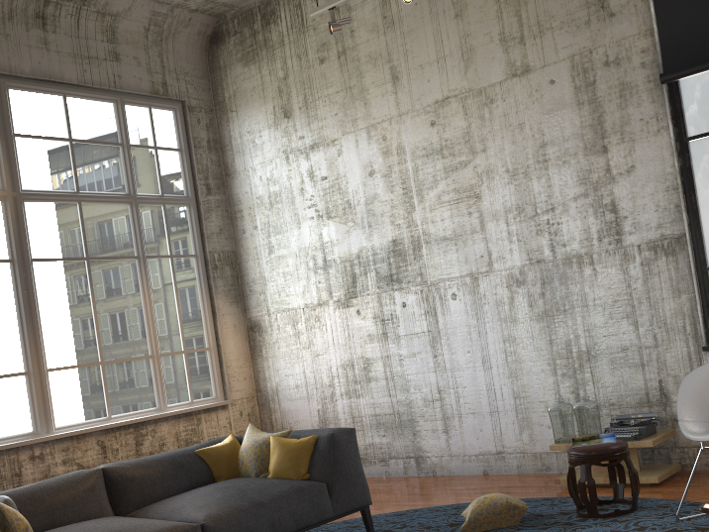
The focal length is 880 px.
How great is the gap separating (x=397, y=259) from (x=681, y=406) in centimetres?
378

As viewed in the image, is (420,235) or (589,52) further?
(420,235)

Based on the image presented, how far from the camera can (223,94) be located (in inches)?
403

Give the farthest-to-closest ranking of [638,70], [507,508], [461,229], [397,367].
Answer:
[397,367]
[461,229]
[638,70]
[507,508]

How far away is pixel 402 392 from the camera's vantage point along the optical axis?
8669mm

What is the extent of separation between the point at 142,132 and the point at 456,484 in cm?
499

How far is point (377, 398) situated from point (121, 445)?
8.39 ft

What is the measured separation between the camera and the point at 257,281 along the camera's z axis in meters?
9.96

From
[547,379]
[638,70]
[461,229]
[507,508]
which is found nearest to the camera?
[507,508]

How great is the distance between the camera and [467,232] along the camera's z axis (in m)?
8.11

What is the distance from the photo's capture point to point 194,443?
931 centimetres

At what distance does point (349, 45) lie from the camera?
8.97 meters

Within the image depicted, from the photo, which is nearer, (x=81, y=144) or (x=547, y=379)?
(x=547, y=379)

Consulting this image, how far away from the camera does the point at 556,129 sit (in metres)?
7.49

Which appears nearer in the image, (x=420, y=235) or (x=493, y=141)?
(x=493, y=141)

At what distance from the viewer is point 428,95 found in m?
8.36

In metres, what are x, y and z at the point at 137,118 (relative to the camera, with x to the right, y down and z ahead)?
(-2.30, -1.56, 9.58)

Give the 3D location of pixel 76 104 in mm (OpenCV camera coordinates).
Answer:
(-2766, -1605, 9054)

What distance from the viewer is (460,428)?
324 inches

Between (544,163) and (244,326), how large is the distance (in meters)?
4.16

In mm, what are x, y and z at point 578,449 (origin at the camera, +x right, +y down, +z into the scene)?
(1524, 1244, 5833)

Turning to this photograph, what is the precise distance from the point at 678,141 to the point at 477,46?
2.08m

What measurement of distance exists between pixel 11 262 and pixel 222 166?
2821mm
